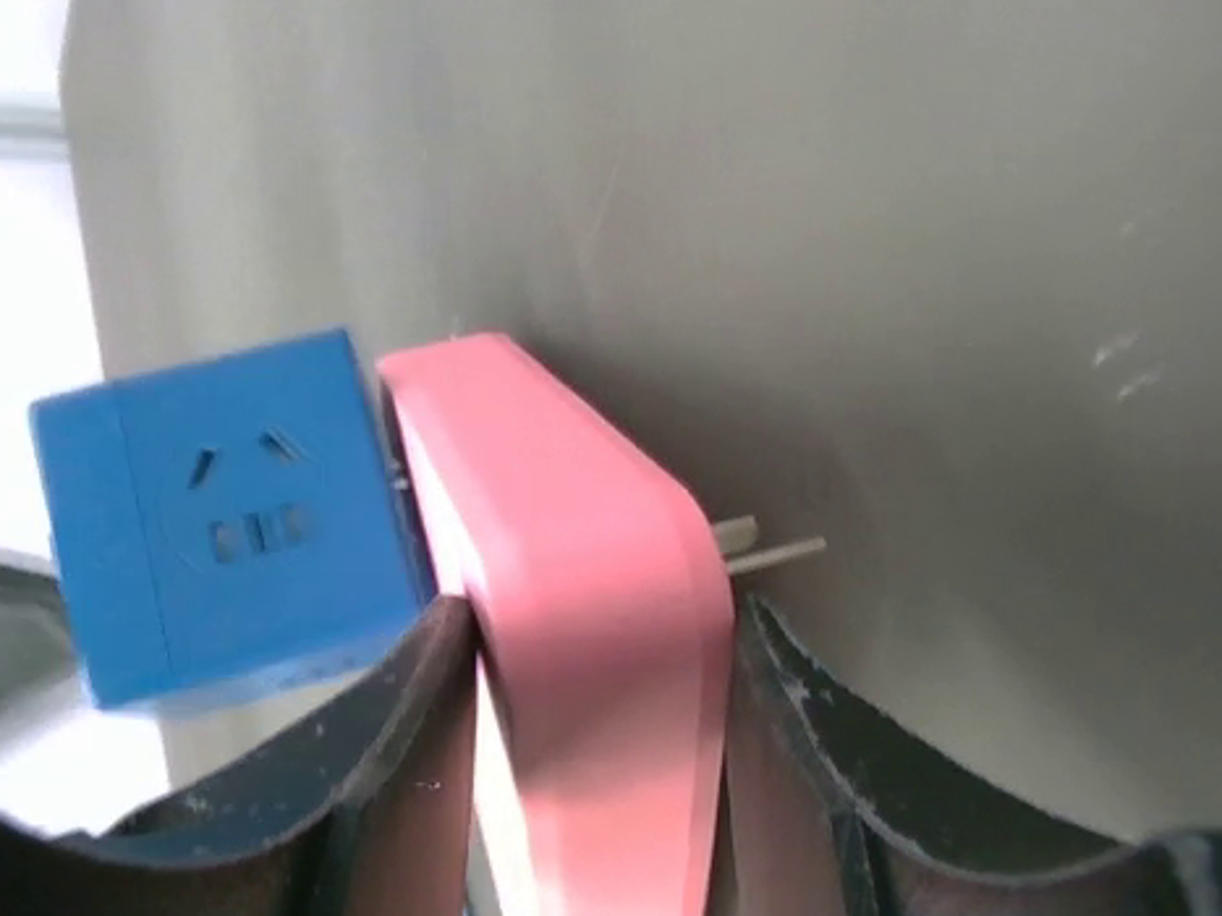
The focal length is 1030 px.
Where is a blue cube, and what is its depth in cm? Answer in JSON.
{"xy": [236, 558], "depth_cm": 17.8}
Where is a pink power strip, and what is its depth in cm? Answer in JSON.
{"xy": [587, 561], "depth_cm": 12.7}
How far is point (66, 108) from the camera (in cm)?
80.3
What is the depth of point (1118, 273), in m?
0.12
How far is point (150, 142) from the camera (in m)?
0.56
